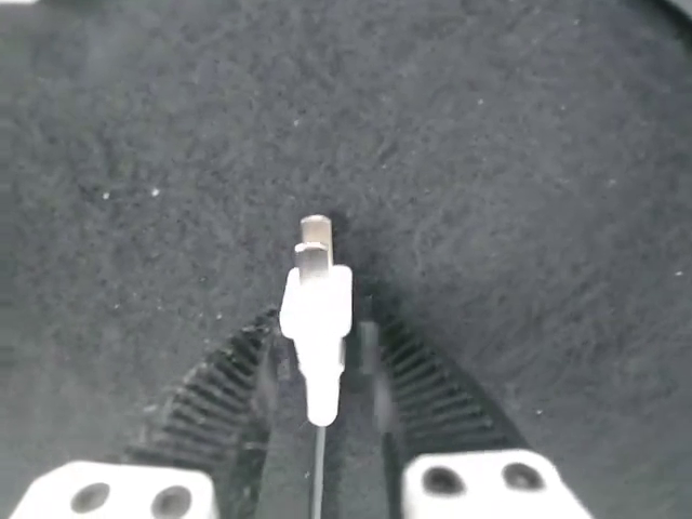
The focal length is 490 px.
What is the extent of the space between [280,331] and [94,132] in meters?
0.059

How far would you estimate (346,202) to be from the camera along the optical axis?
0.359ft

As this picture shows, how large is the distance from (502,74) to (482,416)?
0.066 m

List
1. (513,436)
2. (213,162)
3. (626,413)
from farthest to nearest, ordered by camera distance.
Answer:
(626,413), (213,162), (513,436)

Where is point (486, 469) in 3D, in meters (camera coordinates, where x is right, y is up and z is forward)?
(0.023, -0.034, 0.077)

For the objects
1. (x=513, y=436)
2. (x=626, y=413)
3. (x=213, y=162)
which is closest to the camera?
(x=513, y=436)

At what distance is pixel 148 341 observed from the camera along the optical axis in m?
0.125

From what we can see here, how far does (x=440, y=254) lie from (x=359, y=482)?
0.075 metres

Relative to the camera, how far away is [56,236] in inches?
4.46

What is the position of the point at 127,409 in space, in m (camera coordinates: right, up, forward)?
(-0.057, -0.042, 0.133)

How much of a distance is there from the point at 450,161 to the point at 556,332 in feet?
0.173

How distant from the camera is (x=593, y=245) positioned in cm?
11.4

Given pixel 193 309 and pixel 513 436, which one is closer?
pixel 513 436

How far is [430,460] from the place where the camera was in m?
0.078

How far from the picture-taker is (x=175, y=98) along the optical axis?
0.101 meters

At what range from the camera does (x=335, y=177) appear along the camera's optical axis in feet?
0.352

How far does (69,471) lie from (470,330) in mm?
89

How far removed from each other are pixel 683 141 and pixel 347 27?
7.5 centimetres

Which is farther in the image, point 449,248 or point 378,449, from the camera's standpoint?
point 378,449

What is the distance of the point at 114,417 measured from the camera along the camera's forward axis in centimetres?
13.5

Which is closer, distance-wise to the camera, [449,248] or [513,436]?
[513,436]

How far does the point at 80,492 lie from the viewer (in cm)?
7.2

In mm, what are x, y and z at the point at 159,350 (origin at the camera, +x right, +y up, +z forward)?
(-46, -25, 126)
